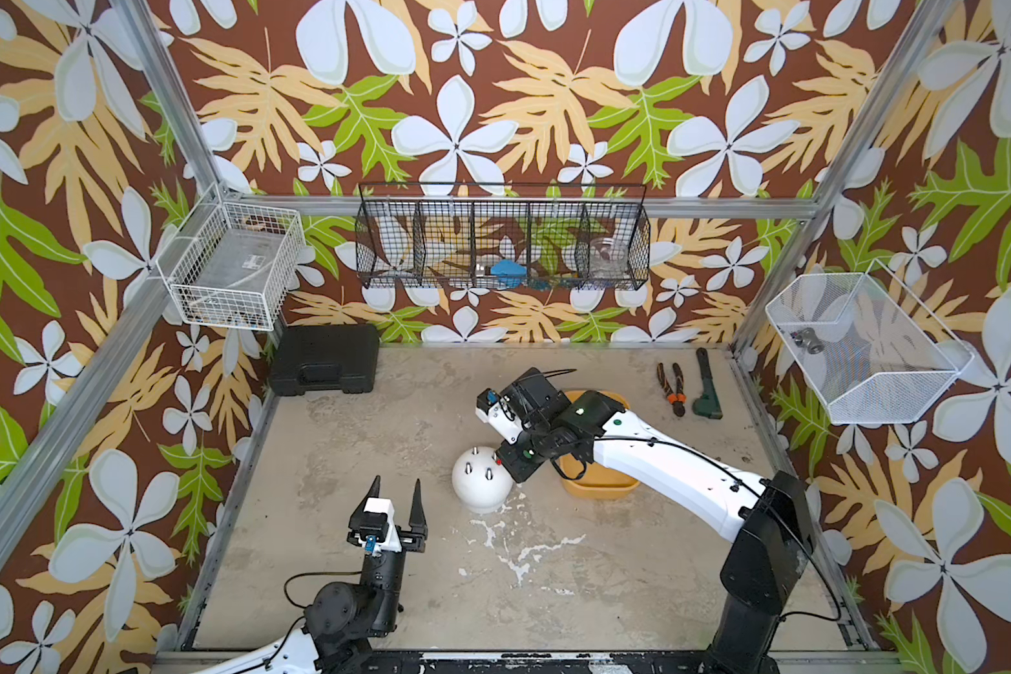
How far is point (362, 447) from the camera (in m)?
1.040
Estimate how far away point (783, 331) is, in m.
0.908
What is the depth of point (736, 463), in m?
1.020
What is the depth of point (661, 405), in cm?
111.6
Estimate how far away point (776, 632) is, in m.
0.584
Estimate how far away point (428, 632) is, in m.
0.814
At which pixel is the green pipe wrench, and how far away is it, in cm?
(708, 404), 110.2 cm
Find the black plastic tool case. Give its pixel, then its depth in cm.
(330, 358), 120.6 cm
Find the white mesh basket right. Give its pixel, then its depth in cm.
(831, 322), 91.6 cm
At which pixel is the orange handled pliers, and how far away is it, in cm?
(677, 399), 110.8 cm
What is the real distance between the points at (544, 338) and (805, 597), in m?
0.778
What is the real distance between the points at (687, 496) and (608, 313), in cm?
75.4
